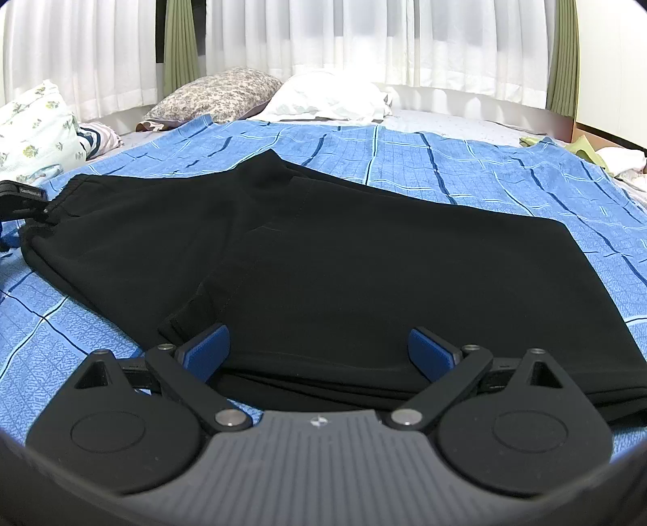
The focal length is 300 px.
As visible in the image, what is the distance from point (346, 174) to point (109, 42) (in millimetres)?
1585

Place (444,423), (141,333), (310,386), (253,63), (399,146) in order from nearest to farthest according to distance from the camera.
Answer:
1. (444,423)
2. (310,386)
3. (141,333)
4. (399,146)
5. (253,63)

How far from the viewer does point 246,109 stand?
1.081 meters

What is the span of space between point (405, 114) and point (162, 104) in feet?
3.472

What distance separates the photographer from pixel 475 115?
137.3 centimetres

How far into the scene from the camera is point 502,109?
1294 millimetres

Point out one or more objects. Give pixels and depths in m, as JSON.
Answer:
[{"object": "blue checked blanket", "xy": [484, 169], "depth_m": 0.449}]

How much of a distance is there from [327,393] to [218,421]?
74 mm

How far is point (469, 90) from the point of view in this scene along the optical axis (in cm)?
126.6

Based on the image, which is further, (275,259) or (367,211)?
(367,211)

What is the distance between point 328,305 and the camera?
163 mm

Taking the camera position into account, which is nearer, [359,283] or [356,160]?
[359,283]

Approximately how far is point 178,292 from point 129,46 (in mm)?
1754

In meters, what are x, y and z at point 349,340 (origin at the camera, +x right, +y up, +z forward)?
(0.016, -0.042, 0.144)

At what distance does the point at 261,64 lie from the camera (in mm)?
1456

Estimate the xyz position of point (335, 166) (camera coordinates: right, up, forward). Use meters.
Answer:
(0.024, 0.128, 0.428)

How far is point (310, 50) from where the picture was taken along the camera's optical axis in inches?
53.74

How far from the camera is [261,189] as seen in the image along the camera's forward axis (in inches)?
11.80
